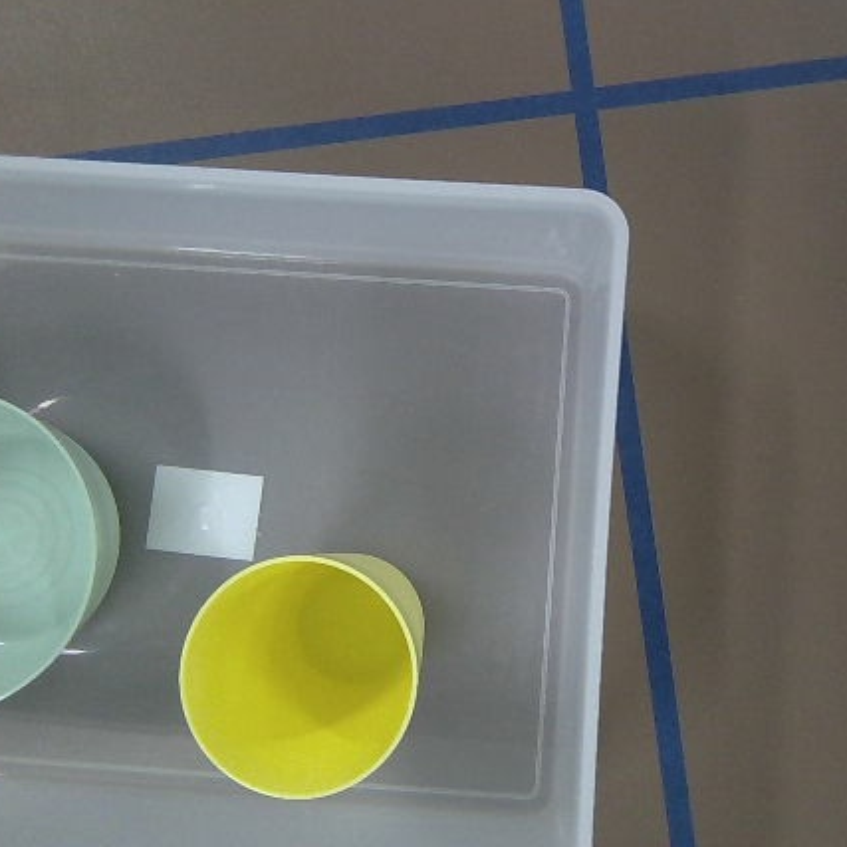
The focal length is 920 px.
- Width across the small white label, please. I need it in m. Roughly is fine.
= 0.05
